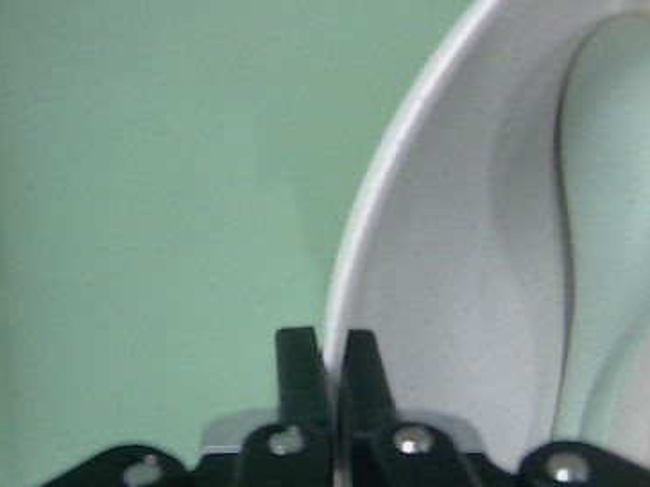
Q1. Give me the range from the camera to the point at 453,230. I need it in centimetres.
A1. The scene depth at the point at 453,230 is 17.6 cm.

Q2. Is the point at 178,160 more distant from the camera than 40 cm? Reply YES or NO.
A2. NO

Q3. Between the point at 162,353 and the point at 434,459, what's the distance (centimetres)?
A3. The straight-line distance between the point at 162,353 and the point at 434,459 is 10.3 cm.

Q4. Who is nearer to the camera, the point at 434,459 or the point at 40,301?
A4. Between the point at 434,459 and the point at 40,301, the lens is nearest to the point at 434,459.

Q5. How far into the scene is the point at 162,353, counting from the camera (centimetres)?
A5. By my estimate, the point at 162,353 is 20.0 cm from the camera.

